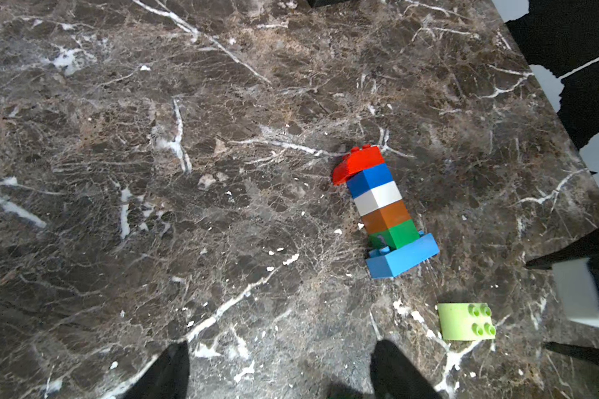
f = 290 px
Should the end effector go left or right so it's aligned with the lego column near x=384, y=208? right
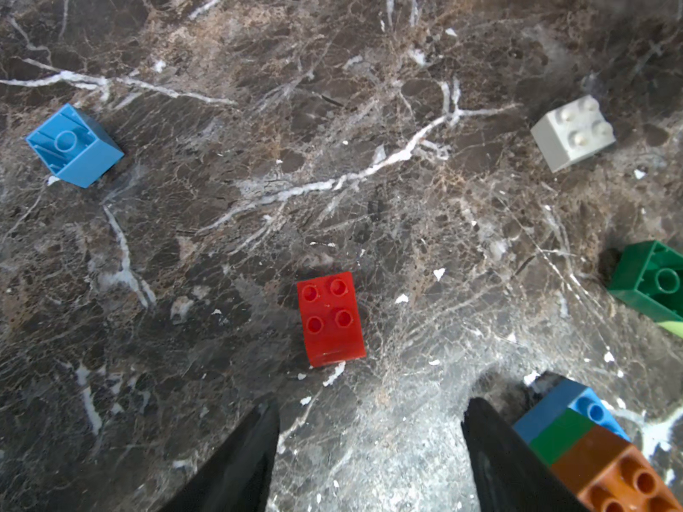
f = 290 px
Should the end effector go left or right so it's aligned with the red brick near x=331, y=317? left
